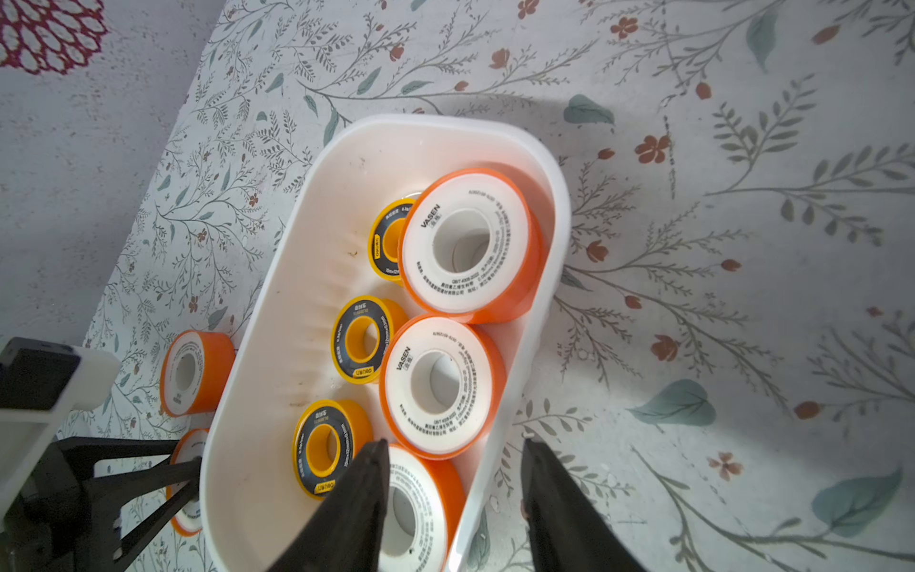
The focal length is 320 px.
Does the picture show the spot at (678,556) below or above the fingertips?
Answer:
below
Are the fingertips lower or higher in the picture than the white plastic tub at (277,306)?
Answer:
lower
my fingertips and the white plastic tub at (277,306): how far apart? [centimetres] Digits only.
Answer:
15.8
